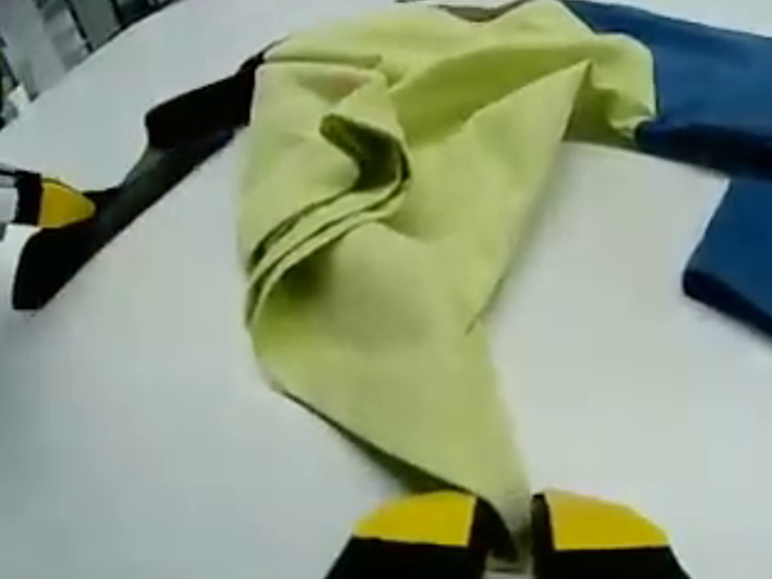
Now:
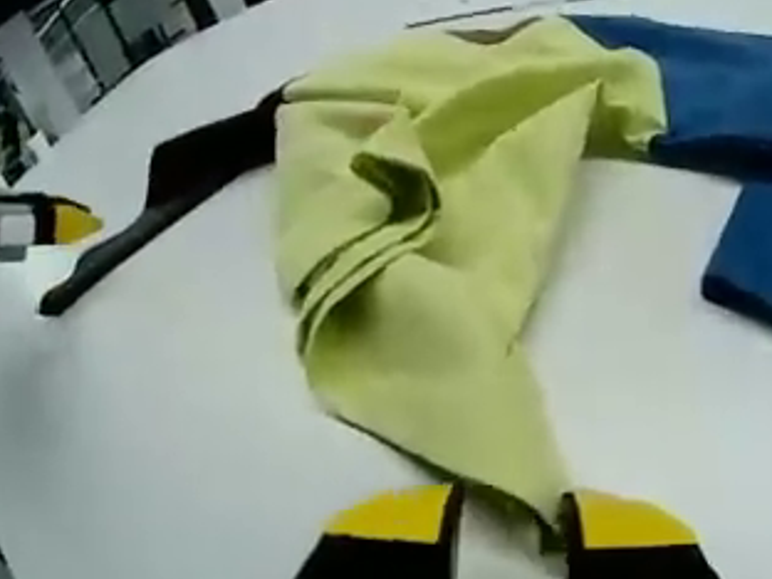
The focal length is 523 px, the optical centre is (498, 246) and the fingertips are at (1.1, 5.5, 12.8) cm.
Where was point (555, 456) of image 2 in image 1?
[510, 443]
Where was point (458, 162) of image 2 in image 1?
[434, 133]
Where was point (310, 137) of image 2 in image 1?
[284, 98]
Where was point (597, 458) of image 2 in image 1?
[557, 444]
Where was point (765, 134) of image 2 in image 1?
[759, 128]
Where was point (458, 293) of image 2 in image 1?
[421, 266]
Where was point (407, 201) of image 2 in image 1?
[375, 168]
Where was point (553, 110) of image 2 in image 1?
[536, 87]
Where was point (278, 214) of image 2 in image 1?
[245, 174]
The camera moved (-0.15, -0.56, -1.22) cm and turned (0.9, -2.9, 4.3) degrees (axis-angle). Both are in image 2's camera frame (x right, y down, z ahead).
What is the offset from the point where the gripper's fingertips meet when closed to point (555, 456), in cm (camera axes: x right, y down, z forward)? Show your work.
In image 1: (510, 443)
Lens distortion: small
With the camera's turn undone = (510, 443) rotated by (-0.9, 2.9, -4.3) degrees = (552, 451)
Disparity in y = 451 - 456 = -5 px, too small to triangulate
Depth ≈ 14.0 cm
Right of the camera ≈ 1.6 cm
Down from the camera ≈ 6.0 cm
From the fingertips = (right, down, depth) - fingertips = (1.6, 6.0, 14.0) - (1.1, 5.5, 12.8) = (0.5, 0.5, 1.2) cm
Between the fingers? maybe
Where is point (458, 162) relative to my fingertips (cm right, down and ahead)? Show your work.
In image 1: (434, 133)
Lens distortion: small
With the camera's turn undone = (434, 133) rotated by (-0.9, 2.9, -4.3) degrees = (453, 146)
Disparity in y = 146 - 162 = -16 px
Pixels from centre = 146 - 246 = -100 px
Depth = (focal length · move down - pixels from centre · move ahead) / disparity = (523 · (-0.56) - (-100) · (-1.22)) / (-16) = (-292.88 - 122) / (-16) = -414.88 / (-16) = 25.9 cm
Right of the camera = (x - centre x) · depth / focal length = (458 - 498) · 25.9 / 523 = -2.0 cm
Down from the camera = (y - centre y) · depth / focal length = (162 - 246) · 25.9 / 523 = -4.2 cm
From the fingertips = (right, down, depth) - fingertips = (-2.0, -4.2, 25.9) - (1.1, 5.5, 12.8) = (-3.1, -9.7, 13.1) cm
Between the fingers? no
